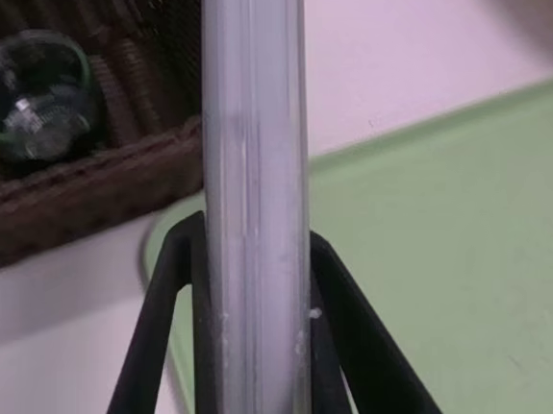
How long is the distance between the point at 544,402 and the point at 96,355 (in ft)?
0.736

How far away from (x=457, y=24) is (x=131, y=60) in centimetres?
21.4

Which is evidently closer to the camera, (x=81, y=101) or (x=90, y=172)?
(x=90, y=172)

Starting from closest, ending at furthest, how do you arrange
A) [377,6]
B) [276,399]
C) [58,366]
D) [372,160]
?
[276,399] → [58,366] → [372,160] → [377,6]

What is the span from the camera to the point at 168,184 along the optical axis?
32.6cm

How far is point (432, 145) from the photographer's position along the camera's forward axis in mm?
379

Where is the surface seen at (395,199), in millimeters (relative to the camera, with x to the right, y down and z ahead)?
(65, -4, 362)

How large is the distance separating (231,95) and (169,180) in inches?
9.42

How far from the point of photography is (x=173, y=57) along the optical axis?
0.401 meters

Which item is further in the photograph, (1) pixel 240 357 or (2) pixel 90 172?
(2) pixel 90 172

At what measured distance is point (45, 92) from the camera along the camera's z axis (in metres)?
0.366

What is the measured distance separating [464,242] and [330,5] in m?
0.200

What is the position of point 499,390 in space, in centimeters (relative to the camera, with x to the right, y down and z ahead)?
(10.5, 8.8, 30.3)

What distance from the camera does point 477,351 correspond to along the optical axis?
0.314 m

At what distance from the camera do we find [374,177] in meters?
0.370

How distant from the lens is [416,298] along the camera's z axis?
0.330 m

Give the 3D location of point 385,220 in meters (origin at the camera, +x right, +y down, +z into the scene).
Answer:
(0.059, 0.008, 0.355)

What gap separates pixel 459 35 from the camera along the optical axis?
42.6 cm

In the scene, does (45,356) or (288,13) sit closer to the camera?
(288,13)

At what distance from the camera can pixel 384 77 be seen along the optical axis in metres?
0.411

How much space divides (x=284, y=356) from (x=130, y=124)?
1.094 ft

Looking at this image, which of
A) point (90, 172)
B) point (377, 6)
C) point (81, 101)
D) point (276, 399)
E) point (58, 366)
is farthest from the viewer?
point (377, 6)

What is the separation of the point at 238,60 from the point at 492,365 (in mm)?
271
